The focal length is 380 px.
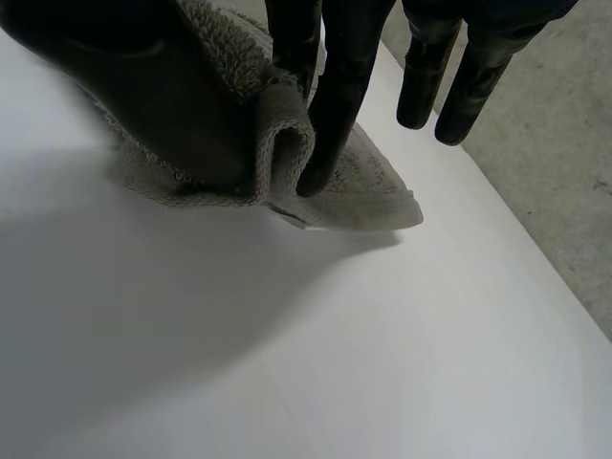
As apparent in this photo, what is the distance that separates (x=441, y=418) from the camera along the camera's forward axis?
232 mm

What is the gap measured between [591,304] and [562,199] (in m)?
0.153

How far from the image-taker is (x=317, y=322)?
0.211 meters

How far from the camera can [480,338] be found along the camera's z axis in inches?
11.89

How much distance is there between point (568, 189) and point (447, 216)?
0.256 metres

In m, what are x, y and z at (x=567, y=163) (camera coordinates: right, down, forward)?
(0.362, -0.087, 0.510)

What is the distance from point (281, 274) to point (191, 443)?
0.094 m

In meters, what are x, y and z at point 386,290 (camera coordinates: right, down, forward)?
(0.058, 0.044, 0.261)

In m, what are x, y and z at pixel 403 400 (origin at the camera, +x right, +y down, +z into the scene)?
(0.059, 0.102, 0.221)

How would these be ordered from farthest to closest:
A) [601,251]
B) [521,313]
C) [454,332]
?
[601,251], [521,313], [454,332]

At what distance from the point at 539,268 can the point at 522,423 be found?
0.931 ft

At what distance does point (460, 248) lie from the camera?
1.204 feet

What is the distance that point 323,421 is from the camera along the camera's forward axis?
0.184 m

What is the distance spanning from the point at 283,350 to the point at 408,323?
10.7 cm

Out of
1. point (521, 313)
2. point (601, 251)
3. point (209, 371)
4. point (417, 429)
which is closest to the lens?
point (209, 371)

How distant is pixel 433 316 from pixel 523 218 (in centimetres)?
36.3

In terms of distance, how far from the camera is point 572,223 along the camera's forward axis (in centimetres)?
51.8

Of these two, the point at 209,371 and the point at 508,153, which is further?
the point at 508,153

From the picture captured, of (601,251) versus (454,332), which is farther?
(601,251)

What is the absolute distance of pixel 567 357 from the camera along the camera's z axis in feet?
1.283

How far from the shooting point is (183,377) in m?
0.158

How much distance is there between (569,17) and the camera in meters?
0.481

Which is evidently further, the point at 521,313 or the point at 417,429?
the point at 521,313
